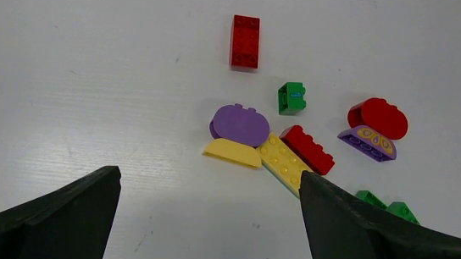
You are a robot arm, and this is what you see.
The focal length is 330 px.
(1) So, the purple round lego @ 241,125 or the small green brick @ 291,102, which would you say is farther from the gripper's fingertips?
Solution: small green brick
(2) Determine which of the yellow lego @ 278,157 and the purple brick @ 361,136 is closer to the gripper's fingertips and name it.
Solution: yellow lego
